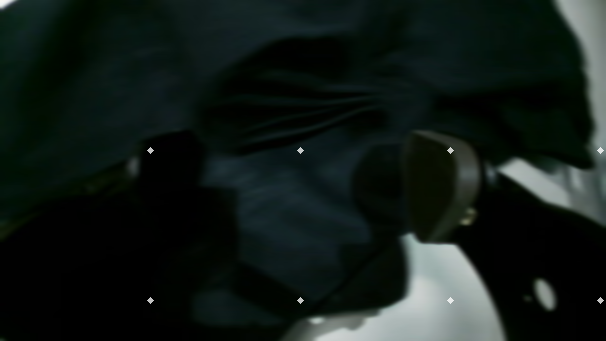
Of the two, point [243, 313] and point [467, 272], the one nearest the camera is point [243, 313].
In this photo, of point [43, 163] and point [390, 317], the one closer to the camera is point [43, 163].
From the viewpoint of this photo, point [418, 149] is 78 millimetres away.
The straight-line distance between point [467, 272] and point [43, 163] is 225 millimetres.
